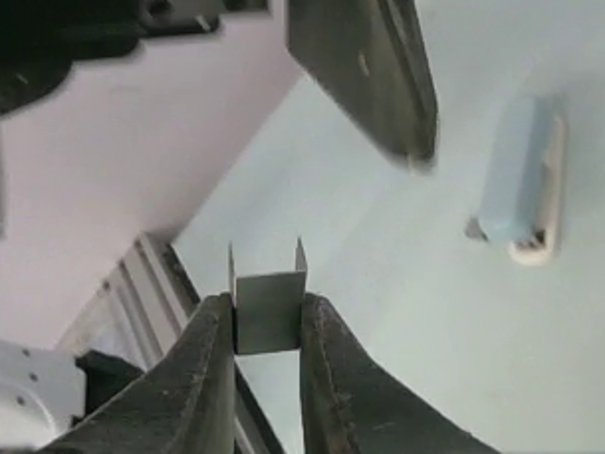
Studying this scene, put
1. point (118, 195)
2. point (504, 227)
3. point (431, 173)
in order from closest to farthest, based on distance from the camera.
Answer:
point (504, 227)
point (431, 173)
point (118, 195)

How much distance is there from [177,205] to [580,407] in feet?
1.598

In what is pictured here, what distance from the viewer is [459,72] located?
0.616 metres

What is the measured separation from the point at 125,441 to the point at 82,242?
2.414ft

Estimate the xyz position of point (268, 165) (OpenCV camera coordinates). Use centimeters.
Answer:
(-3.3, -6.0, 75.2)

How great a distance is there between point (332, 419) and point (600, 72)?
0.487m

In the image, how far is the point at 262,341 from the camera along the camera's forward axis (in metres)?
0.144

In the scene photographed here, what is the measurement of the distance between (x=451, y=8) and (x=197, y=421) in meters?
0.623

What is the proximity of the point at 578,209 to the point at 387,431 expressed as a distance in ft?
1.420

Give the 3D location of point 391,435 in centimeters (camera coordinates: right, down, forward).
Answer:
(0.9, 2.2, 8.1)

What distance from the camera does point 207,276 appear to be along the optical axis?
746 mm

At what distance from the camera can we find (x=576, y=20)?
1.814ft

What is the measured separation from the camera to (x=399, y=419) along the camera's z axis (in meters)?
0.087

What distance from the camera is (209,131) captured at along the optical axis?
2.546 ft

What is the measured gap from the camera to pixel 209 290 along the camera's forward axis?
28.82 inches

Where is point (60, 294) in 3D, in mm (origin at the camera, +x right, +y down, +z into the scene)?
(-254, 71, 805)

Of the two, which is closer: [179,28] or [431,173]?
[179,28]

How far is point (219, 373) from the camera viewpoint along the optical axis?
107 millimetres

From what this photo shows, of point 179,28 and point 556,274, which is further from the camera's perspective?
point 556,274

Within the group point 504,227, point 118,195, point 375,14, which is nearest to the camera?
point 375,14

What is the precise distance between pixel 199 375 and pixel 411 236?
19.00 inches

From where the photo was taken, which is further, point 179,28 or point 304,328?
point 179,28

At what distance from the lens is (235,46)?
743mm
